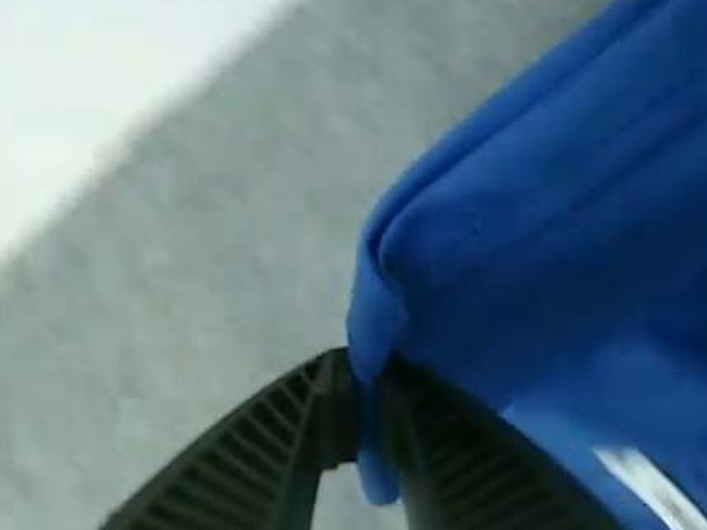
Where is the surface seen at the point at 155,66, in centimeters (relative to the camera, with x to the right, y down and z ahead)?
(-8.3, -8.4, 31.9)

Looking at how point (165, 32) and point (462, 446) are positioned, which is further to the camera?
point (165, 32)

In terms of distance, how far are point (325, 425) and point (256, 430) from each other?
14 millimetres

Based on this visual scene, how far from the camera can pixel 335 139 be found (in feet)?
0.930

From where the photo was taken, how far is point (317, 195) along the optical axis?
0.932ft

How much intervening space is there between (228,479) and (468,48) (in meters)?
0.200

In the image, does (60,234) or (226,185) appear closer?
(226,185)

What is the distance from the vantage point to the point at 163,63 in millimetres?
319

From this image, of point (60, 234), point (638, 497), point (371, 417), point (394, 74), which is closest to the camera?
point (371, 417)

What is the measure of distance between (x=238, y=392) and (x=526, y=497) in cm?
20.7

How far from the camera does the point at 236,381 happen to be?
0.290 meters

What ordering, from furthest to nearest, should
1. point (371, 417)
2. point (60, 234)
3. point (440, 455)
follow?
1. point (60, 234)
2. point (371, 417)
3. point (440, 455)

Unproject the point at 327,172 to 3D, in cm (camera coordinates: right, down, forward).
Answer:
(-1.0, -3.6, 28.3)

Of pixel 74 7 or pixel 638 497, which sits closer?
pixel 638 497

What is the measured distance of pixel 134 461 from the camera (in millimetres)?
310

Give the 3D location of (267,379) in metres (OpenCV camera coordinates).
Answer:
(-0.032, 0.043, 0.283)

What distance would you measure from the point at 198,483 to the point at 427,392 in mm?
40

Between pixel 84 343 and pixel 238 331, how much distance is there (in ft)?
0.267

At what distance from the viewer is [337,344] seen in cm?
27.1

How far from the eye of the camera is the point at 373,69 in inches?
10.99

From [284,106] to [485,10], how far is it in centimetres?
8.8

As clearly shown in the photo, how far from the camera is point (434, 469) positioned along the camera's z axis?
0.335ft

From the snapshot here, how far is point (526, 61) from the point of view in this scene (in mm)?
248
